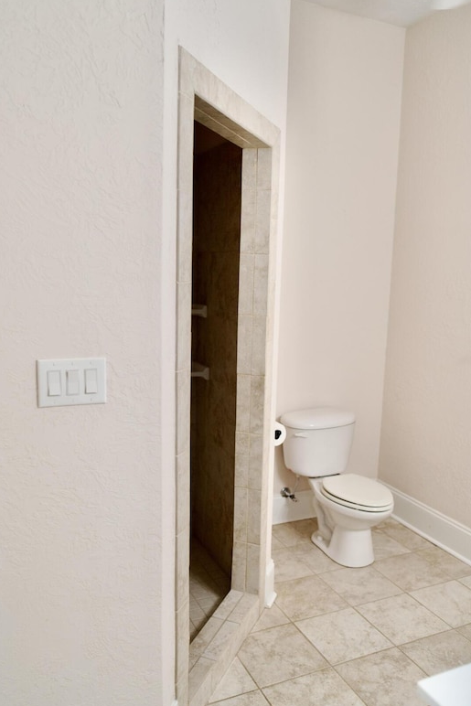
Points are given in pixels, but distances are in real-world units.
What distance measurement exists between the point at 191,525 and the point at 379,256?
1849mm

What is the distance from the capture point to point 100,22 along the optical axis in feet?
4.24

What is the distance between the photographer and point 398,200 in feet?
10.6

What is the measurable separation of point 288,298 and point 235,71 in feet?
4.76

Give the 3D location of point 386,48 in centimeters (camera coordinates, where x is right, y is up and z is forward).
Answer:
(82, 165, 310)

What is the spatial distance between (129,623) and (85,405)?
61 centimetres

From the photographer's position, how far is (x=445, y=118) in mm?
2897

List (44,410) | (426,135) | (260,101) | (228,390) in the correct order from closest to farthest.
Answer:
(44,410) < (260,101) < (228,390) < (426,135)

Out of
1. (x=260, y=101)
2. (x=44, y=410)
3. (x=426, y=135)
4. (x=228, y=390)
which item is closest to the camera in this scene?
(x=44, y=410)

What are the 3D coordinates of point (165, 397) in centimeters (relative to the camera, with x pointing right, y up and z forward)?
(-19, -12, 150)

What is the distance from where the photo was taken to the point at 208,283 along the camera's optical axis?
2750 mm

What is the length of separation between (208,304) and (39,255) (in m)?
1.50

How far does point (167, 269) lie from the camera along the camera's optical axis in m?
1.47

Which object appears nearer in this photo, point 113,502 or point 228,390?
point 113,502

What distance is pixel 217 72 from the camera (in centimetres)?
168

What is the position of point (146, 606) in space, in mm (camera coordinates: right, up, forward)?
(-240, -688, 1532)

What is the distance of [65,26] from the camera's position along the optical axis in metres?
1.26

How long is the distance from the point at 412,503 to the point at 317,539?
24.2 inches

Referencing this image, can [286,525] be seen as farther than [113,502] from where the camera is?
Yes

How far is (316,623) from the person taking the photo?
7.63 ft

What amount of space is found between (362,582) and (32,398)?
6.43 ft

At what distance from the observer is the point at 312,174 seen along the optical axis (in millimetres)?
3045

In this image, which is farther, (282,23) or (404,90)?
(404,90)
